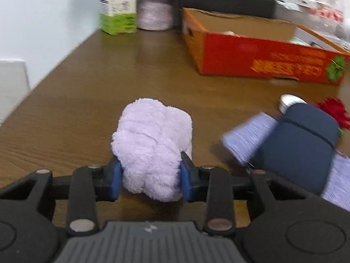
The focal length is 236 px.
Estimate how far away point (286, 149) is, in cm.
16.3
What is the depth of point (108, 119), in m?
0.260
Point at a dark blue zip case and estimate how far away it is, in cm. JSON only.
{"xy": [301, 144], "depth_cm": 16.6}
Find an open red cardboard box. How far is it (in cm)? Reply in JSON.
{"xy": [263, 60], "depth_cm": 34.7}
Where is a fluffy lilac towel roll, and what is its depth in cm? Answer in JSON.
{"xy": [153, 141], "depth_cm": 13.1}
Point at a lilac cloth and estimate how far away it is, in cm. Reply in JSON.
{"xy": [248, 137], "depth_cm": 19.6}
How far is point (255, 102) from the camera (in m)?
0.300
